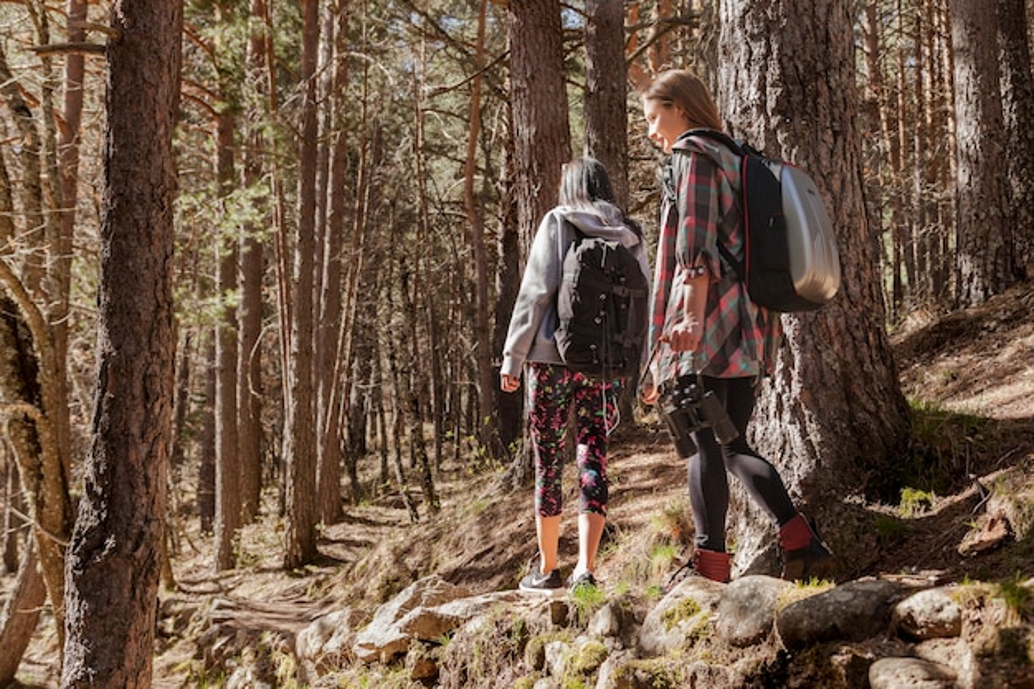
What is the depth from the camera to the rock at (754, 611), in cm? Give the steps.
Opposite edges: (764, 575), (732, 645)
Physical span parallel to the image plane: about 27.6 cm
Span in pixels = sqrt((764 - 732)^2 + (645 - 575)^2) = 77 px
Focal length: about 900 px
Depth = focal length * physical span / span in pixels = 900 * 27.6 / 77 = 322.6 cm
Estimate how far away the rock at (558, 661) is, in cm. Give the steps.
Opposite edges: (558, 640), (558, 678)
Physical span parallel to the image plane: about 17.1 cm
Span in pixels = 678 - 640 = 38 px
Depth = focal length * physical span / span in pixels = 900 * 17.1 / 38 = 405.0 cm
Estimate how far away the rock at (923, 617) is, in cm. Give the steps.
Opposite edges: (892, 614), (962, 614)
Physical span parallel to the image plane: about 21.2 cm
Span in pixels = 962 - 892 = 70 px
Depth = focal length * physical span / span in pixels = 900 * 21.2 / 70 = 272.6 cm
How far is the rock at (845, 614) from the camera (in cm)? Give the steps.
Opposite edges: (776, 619), (899, 595)
Physical span parallel to the image plane: about 41.1 cm
Span in pixels = sqrt((899 - 776)^2 + (619 - 595)^2) = 125 px
Depth = focal length * physical span / span in pixels = 900 * 41.1 / 125 = 295.9 cm
